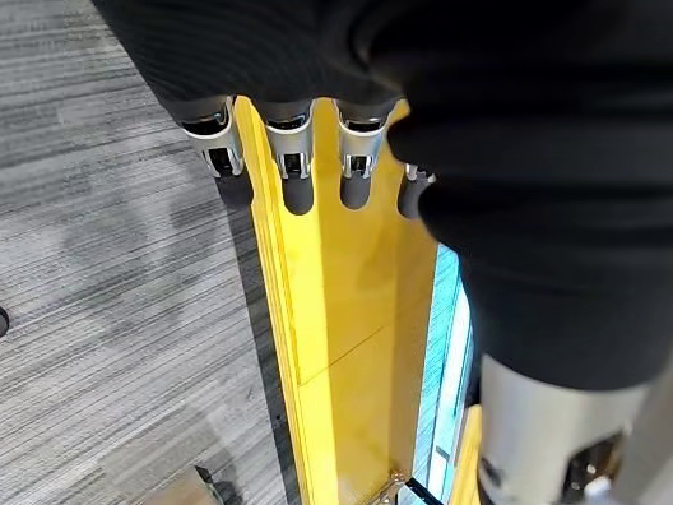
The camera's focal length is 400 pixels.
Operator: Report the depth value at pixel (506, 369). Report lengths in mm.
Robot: Roughly 68mm
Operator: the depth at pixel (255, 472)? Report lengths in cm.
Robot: Roughly 110.7cm
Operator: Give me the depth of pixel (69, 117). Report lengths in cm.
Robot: Roughly 58.0cm
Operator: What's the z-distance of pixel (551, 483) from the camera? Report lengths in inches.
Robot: Roughly 2.8in
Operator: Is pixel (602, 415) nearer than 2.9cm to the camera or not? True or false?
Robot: False
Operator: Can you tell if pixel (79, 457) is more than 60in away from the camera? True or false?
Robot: False
